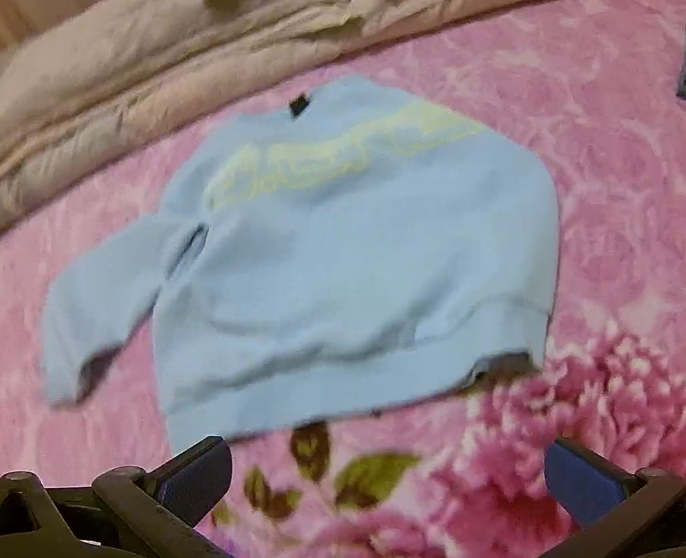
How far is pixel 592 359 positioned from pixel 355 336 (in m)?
0.22

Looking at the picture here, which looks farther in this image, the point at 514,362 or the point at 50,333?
the point at 50,333

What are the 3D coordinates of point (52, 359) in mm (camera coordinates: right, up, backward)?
(-367, -92, -548)

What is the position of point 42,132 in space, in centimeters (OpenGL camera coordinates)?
(-50.8, 25.6, -70.8)

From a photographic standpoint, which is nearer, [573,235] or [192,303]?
[573,235]

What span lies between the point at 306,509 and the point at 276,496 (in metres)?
0.03

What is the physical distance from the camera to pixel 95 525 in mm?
79

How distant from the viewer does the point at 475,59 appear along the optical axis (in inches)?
26.54

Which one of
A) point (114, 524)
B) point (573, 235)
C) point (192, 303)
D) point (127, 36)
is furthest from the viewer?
point (127, 36)

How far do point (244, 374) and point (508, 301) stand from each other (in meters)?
0.26

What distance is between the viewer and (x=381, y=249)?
1.692 feet

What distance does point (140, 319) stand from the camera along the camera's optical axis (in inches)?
22.00

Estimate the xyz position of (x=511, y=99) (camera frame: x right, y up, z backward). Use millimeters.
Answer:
(217, 241, -604)

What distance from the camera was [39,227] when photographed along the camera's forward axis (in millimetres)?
742

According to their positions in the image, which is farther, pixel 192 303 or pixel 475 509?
pixel 192 303

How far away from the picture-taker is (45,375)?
545 mm

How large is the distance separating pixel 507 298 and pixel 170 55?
61.5 cm

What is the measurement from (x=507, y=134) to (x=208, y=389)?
44.7cm

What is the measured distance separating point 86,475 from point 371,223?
41.6cm

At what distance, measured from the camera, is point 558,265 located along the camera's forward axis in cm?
45.1

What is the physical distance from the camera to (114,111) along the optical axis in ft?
2.36

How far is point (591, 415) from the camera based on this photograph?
14.47 inches

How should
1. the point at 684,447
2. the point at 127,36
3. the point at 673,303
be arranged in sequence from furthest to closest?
1. the point at 127,36
2. the point at 673,303
3. the point at 684,447
